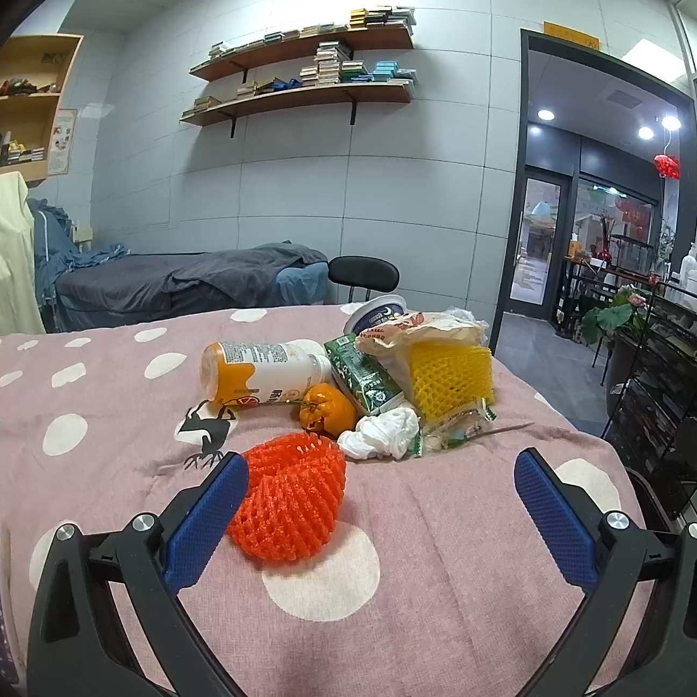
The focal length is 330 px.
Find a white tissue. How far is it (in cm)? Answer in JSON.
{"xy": [386, 434], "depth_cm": 27.5}
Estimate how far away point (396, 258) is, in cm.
141.6
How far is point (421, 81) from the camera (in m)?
1.07
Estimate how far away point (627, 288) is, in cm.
211.5
